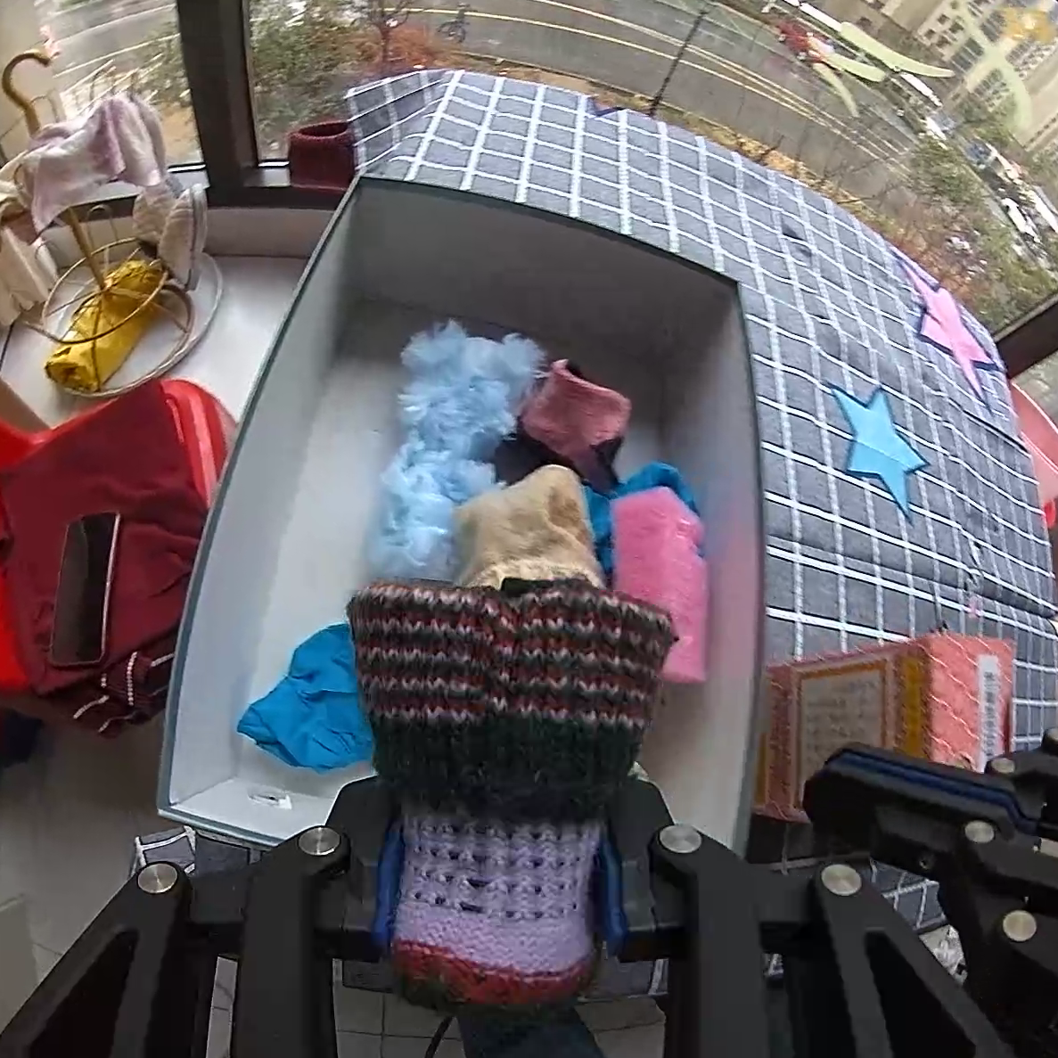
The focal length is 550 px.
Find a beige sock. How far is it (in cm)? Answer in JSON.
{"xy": [523, 527], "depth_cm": 19.5}
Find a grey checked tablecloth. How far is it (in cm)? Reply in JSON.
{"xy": [826, 286], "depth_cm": 39.4}
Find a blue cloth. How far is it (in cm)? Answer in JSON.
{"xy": [309, 705], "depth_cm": 22.4}
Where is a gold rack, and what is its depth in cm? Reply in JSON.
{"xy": [104, 286], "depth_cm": 64.5}
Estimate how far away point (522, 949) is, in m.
0.066
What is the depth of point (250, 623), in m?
0.221
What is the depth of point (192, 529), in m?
0.463
